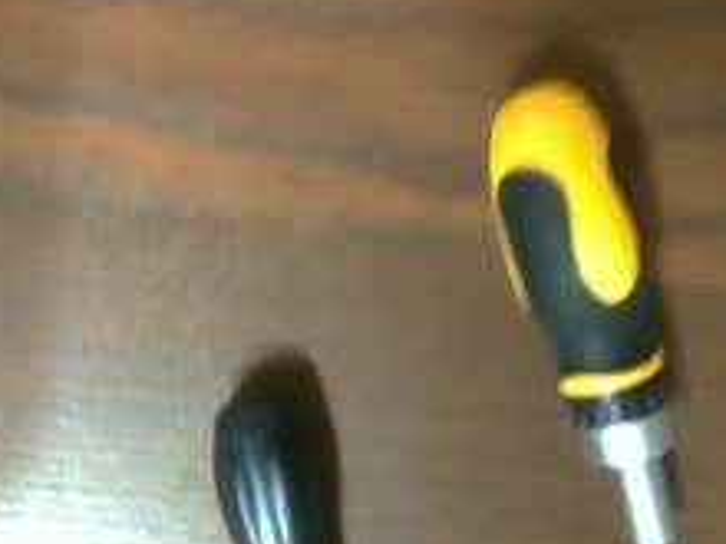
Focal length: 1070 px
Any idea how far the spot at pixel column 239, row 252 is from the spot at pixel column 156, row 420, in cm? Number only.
4.5
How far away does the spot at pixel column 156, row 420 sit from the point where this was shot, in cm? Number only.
25.9
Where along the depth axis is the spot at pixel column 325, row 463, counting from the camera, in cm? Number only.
25.9
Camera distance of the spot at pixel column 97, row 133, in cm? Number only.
25.5
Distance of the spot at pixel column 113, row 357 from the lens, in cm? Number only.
25.8
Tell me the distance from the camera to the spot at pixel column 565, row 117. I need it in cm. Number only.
22.7
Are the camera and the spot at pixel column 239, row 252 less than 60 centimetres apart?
Yes.
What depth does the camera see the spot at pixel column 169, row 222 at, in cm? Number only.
25.6
